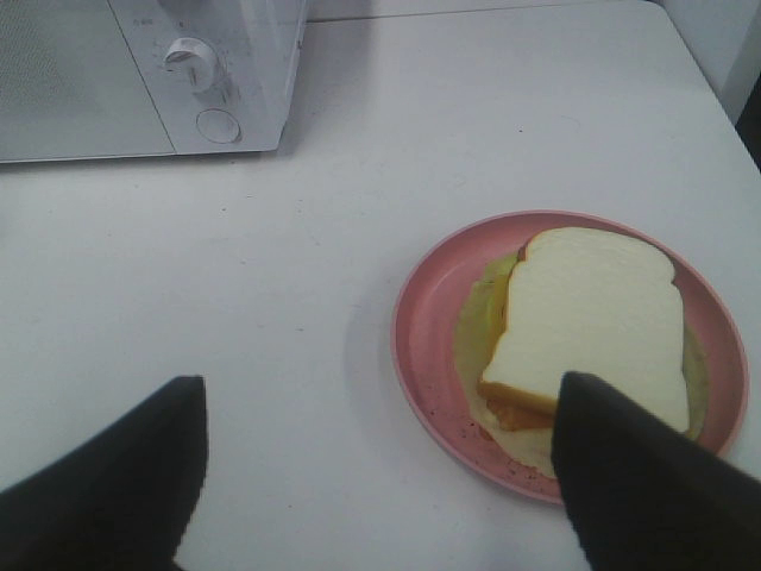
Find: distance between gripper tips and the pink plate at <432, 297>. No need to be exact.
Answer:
12 inches
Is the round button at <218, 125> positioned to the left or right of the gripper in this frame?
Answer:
left
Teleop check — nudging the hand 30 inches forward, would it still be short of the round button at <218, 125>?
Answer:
nope
